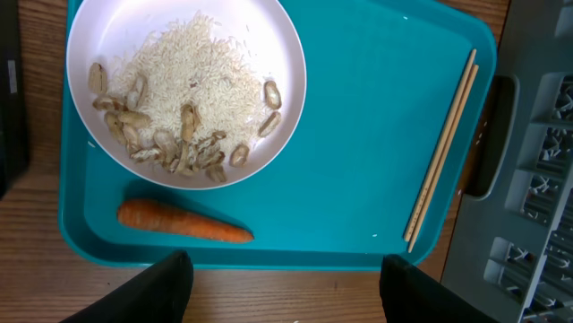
* **the bowl at (114, 23) left/right of gripper:** left
* **Aim at the scrap-filled plate at (193, 57) image vertical direction:** up
* **the carrot at (144, 214) from gripper fingertips:** 8 inches
* **the scrap-filled plate at (193, 57) horizontal offset from tool tip:** 3 inches to the left
* **the bowl at (114, 23) forward offset from fingertips along the tool axis:** 7 inches
* **jaw tips to the scrap-filled plate at (193, 57) forward along the gripper's pointing direction:** 7 inches
